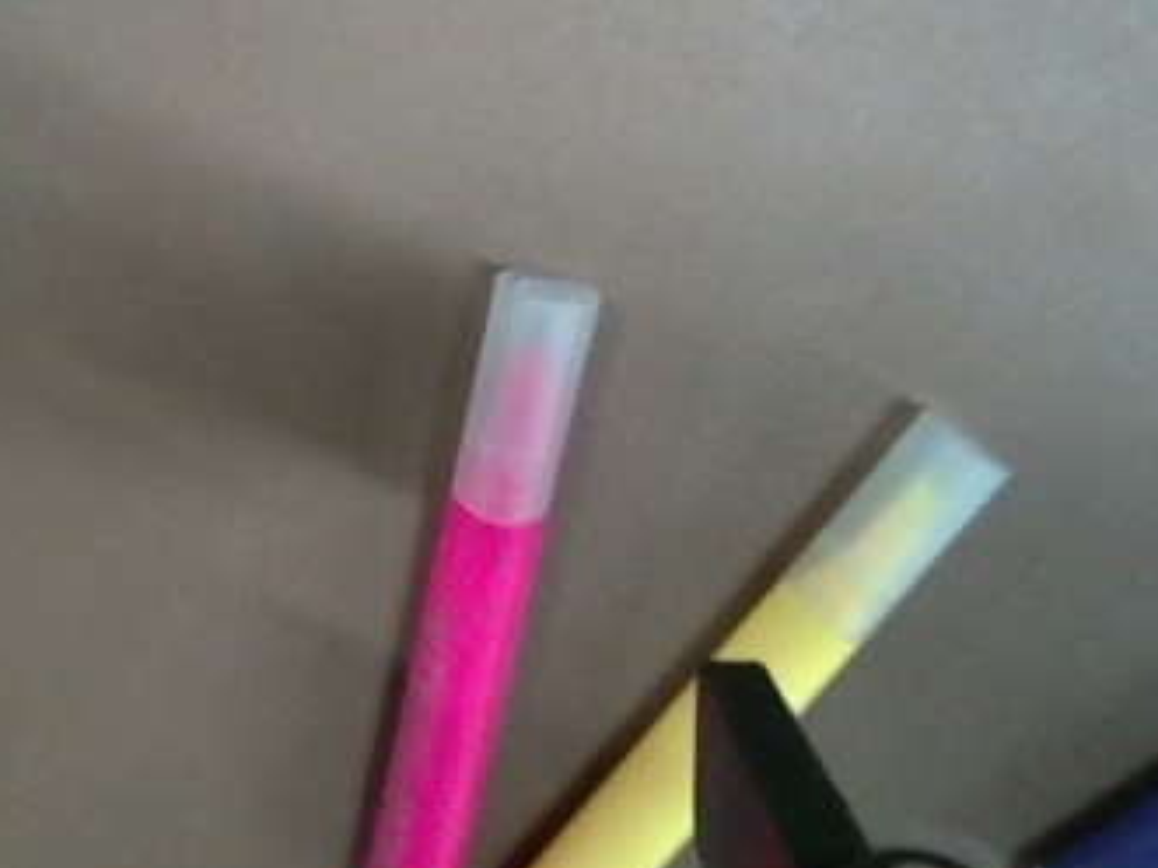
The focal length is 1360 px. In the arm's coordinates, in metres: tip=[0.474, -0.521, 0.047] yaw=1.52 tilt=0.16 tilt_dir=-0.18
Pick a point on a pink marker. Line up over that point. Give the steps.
Pink marker: at (467, 715)
Spot straight below the gripper: (324, 548)
Gap right in the picture ≈ 0.022 m
Gap up in the picture ≈ -0.024 m
Picture right, in the arm's axes = (cos(yaw), sin(yaw)) = (cos(1.52), sin(1.52)) = (0.051, 0.999)
Picture up, in the arm's axes = (-sin(yaw), cos(yaw)) = (-0.999, 0.051)
Move = gap right · picture right + gap up · picture up = 0.022 · (0.051, 0.999) + (-0.024) · (-0.999, 0.051) = (0.025, 0.021) m
New position = tip + move = (0.474, -0.521) + (0.025, 0.021) = (0.499, -0.500) m
Distance to move = √(0.025² + 0.021²) = 0.033 m
Lined up before moving (within 0.02 m)? 0.033 ≥ 0.02, so no
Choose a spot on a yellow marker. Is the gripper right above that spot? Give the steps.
Yellow marker: at (624, 845)
Spot straight below the gripper: (324, 548)
Gap right in the picture ≈ 0.049 m
Gap up in the picture ≈ -0.050 m
Picture right, in the arm's axes = (cos(yaw), sin(yaw)) = (cos(1.52), sin(1.52)) = (0.051, 0.999)
Picture up, in the arm's axes = (-sin(yaw), cos(yaw)) = (-0.999, 0.051)
Move = gap right · picture right + gap up · picture up = 0.049 · (0.051, 0.999) + (-0.050) · (-0.999, 0.051) = (0.052, 0.046) m
New position = tip + move = (0.474, -0.521) + (0.052, 0.046) = (0.526, -0.475) m
Distance to move = √(0.052² + 0.046²) = 0.069 m
Lined up (within 0.02 m)? 0.069 ≥ 0.02, so no
